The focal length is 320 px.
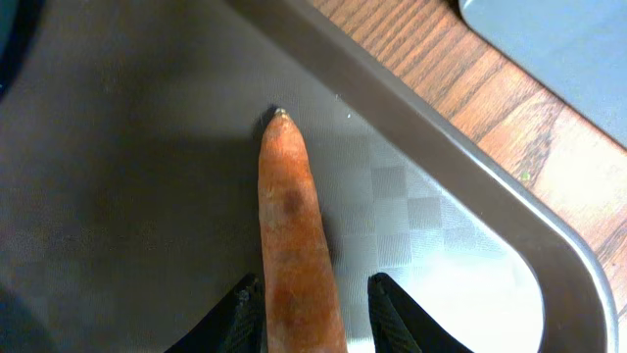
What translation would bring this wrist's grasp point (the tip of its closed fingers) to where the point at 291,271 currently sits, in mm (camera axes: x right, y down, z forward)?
(-5, -10, -14)

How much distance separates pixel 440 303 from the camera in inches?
4.72

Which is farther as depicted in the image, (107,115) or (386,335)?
(107,115)

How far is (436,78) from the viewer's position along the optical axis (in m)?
0.123

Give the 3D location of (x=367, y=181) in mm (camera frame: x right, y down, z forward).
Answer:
(20, 2, 120)

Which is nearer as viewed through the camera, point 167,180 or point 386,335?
point 386,335

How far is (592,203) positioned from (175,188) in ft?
0.528

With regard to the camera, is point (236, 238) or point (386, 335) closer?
point (386, 335)

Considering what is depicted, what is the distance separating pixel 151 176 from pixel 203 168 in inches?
0.79

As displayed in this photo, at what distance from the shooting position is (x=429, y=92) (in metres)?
0.123

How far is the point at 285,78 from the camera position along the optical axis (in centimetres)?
12.1

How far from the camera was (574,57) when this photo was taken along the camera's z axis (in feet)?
0.344

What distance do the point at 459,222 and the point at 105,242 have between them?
13.5 cm

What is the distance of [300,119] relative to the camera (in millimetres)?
121

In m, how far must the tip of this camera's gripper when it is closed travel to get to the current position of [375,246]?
0.035

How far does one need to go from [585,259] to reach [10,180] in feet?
0.681

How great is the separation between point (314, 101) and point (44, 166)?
0.106 metres

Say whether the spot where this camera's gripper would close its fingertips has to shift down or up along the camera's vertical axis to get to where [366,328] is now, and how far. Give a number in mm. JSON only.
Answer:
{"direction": "down", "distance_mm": 24}

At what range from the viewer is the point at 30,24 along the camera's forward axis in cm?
12.1

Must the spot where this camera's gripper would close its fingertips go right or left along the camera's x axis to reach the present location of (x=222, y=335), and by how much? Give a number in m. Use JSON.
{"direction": "left", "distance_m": 0.017}

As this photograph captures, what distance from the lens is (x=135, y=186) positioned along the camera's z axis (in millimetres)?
120

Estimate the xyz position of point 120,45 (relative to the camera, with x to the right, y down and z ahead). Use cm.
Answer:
(-7.5, -5.0, 12.1)

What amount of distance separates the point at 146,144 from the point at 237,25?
0.057 metres

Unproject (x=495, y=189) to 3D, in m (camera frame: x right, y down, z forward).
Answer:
(0.061, 0.004, 0.108)

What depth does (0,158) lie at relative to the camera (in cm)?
12.0
